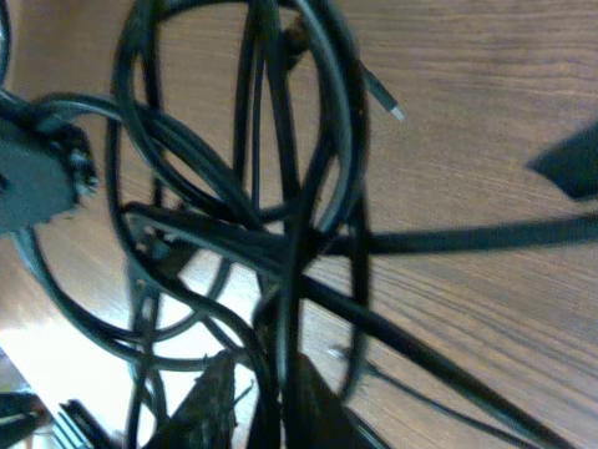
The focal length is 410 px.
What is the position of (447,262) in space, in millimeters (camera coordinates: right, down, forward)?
(98, 25, 276)

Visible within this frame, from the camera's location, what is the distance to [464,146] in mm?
270

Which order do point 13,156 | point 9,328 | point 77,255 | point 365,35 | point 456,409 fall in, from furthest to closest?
point 9,328
point 77,255
point 365,35
point 456,409
point 13,156

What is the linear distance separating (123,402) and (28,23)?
636 millimetres

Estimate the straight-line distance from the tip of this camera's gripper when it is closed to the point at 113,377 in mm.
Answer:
494

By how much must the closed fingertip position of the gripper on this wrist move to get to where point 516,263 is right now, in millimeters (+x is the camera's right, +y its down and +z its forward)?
(139, -11, 160)

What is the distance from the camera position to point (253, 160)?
365mm

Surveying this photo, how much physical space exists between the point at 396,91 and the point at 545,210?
123 millimetres

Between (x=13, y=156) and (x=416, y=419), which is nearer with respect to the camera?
(x=13, y=156)

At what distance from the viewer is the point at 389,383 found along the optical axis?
299 millimetres

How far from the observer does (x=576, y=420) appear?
0.783 ft

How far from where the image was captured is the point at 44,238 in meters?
0.608

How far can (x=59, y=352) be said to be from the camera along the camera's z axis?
1.912ft

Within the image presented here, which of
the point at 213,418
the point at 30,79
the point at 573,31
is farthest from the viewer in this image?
the point at 30,79

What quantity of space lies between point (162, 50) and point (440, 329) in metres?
0.400

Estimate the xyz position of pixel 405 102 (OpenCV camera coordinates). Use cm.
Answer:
(7.4, -8.5, 29.1)

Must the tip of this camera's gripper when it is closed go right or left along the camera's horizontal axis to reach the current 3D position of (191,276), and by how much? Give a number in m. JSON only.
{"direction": "left", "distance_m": 0.104}

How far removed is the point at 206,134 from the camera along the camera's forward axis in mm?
404

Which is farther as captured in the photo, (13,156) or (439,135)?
(439,135)

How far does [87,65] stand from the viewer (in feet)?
1.753

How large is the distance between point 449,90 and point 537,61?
1.96 inches

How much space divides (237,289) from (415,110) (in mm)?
219

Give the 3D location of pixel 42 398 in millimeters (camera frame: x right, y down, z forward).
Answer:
(-414, 282, 617)

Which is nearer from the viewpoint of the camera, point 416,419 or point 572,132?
point 572,132

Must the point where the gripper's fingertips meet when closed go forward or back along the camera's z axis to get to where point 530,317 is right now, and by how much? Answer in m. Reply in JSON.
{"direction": "forward", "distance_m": 0.156}

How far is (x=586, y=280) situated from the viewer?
0.235 meters

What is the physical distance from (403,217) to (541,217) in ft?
0.268
